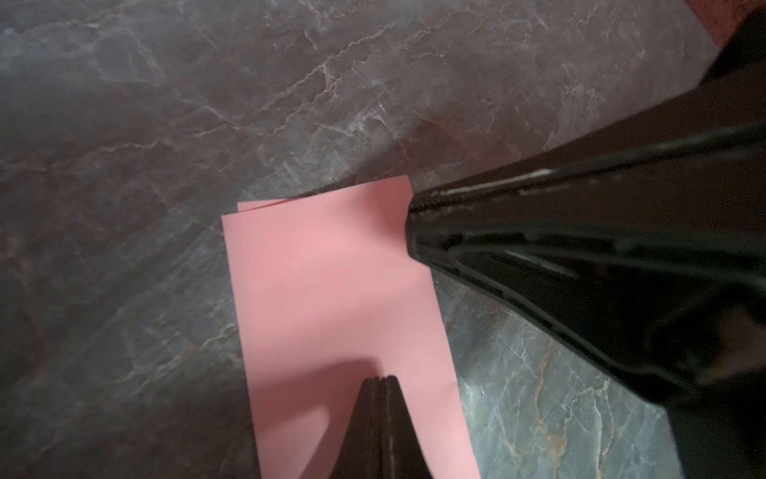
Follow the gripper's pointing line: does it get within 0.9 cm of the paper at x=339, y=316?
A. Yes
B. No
B
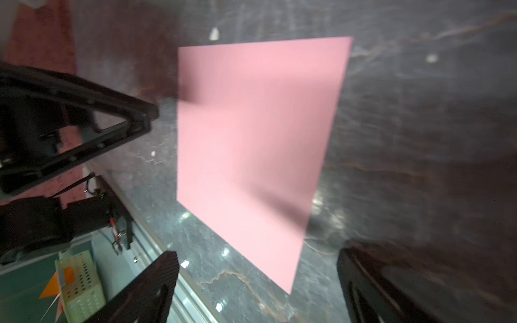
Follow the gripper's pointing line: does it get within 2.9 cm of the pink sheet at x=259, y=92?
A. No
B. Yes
A
